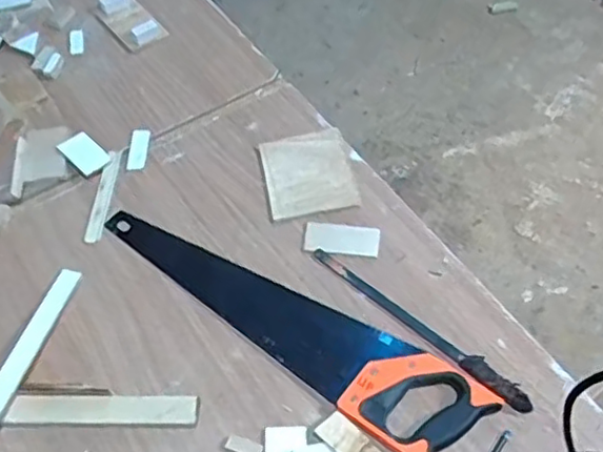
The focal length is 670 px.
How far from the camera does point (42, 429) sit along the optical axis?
742 millimetres

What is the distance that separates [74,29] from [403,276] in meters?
0.695

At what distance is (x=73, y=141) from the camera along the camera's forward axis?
3.170 feet

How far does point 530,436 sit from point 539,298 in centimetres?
99.4

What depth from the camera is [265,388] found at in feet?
2.475

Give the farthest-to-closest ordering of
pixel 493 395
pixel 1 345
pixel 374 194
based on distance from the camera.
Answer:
pixel 374 194 → pixel 1 345 → pixel 493 395

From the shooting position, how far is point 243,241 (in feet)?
2.845

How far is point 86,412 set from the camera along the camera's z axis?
737 mm

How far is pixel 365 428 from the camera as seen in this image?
70.3 cm

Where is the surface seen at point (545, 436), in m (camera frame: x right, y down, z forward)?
(0.262, 0.227, 0.698)

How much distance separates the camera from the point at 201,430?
73.2cm

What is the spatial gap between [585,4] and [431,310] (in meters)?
1.871

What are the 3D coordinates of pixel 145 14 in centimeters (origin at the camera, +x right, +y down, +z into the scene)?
(-25.6, -35.1, 114.4)

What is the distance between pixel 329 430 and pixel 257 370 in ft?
0.368

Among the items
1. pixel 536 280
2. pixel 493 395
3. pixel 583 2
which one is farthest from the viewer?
pixel 583 2

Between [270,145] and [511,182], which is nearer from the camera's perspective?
[270,145]

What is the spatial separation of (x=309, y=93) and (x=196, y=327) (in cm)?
140.4

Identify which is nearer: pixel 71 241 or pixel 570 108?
pixel 71 241

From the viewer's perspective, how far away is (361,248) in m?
0.850

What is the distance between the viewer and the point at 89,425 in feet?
2.412

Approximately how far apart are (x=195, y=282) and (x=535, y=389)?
419 millimetres

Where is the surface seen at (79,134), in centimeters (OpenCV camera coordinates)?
(-30.8, -12.8, 97.1)

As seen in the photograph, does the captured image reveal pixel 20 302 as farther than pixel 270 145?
No
